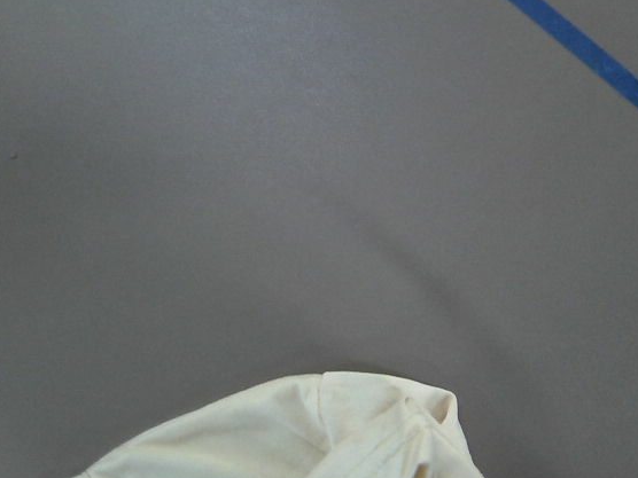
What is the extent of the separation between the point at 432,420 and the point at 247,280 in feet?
0.325

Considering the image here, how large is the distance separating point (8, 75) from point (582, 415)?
30.8 cm

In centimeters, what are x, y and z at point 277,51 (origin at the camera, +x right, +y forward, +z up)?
(-2.0, 24.8, 8.8)

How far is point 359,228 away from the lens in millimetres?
237

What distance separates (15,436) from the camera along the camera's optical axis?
246 mm

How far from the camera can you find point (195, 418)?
231mm

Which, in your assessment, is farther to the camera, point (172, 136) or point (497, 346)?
point (172, 136)

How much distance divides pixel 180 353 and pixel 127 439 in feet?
0.147

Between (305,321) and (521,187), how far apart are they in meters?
0.112

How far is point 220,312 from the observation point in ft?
0.789

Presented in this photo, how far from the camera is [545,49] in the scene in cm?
23.4

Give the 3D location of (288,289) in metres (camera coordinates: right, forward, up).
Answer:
(-0.014, 0.238, -0.023)

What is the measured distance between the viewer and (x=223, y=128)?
24.8 centimetres

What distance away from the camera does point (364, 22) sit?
244 millimetres

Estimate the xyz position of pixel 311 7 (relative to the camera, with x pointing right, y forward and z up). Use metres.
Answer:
(-0.004, 0.247, 0.109)

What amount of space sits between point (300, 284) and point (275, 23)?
0.123 meters

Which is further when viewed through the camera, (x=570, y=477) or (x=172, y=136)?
(x=172, y=136)

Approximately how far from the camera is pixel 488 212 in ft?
0.760

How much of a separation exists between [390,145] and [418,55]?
0.043 m

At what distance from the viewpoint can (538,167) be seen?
0.231 metres
